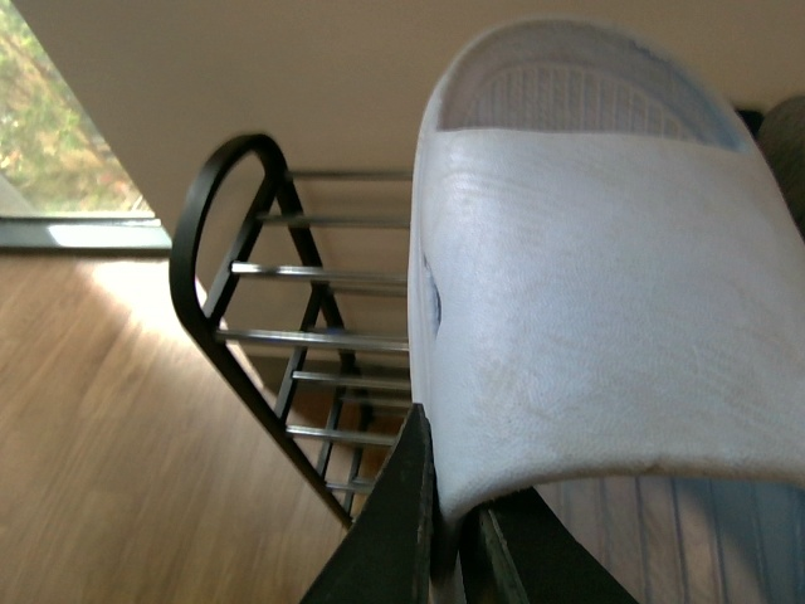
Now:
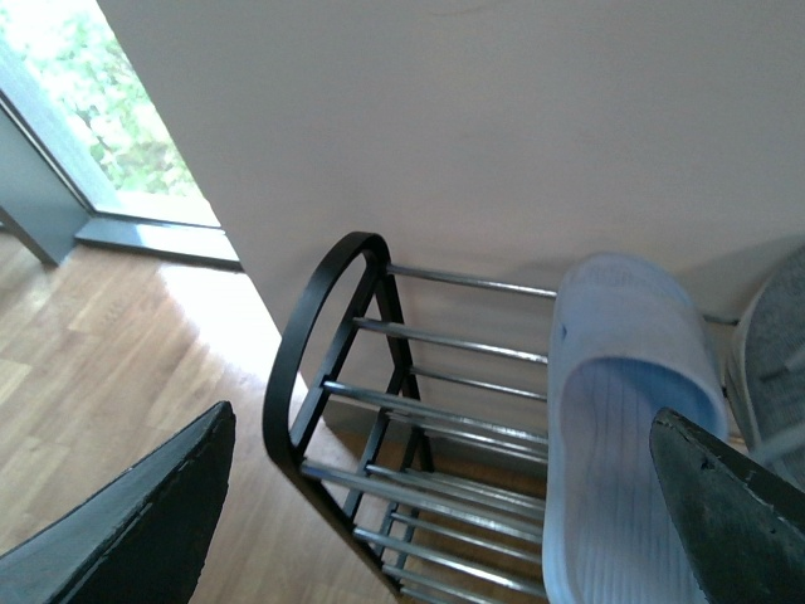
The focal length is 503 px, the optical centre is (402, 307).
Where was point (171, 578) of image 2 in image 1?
on the gripper
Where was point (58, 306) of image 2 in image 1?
out of view
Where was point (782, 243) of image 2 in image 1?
hidden
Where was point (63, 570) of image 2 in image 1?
on the gripper
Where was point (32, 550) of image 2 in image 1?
on the gripper
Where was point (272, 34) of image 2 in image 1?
out of view
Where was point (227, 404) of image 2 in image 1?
on the gripper
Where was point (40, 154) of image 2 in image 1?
out of view
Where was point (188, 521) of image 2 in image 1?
on the gripper
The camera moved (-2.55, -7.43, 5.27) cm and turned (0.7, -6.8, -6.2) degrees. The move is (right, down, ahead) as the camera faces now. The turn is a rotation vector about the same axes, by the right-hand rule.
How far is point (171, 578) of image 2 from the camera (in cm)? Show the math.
In image 1: it moves with the camera, so can't triangulate
Estimated depth ≈ 7.8 cm
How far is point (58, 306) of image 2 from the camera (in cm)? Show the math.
In image 1: out of view, so can't triangulate
Estimated depth ≈ 132.3 cm
